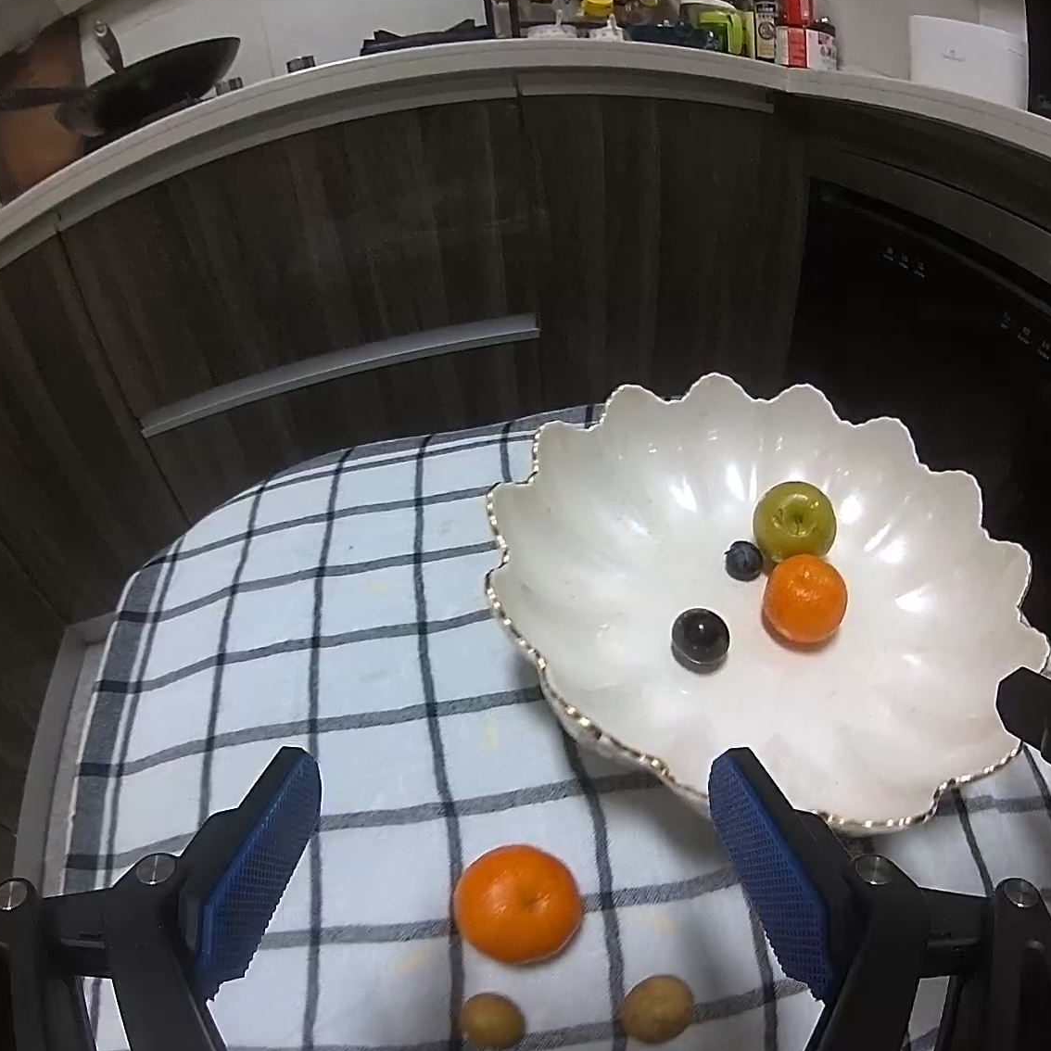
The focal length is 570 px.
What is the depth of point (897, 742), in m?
0.216
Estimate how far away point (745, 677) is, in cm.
25.9
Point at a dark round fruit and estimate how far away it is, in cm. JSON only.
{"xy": [698, 638], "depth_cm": 25.4}
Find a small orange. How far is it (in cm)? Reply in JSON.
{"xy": [518, 905], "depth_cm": 17.8}
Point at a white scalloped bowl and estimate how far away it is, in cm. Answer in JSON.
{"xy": [626, 512], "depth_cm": 32.7}
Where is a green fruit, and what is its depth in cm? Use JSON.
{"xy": [791, 517], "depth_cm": 27.2}
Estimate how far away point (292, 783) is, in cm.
9.6
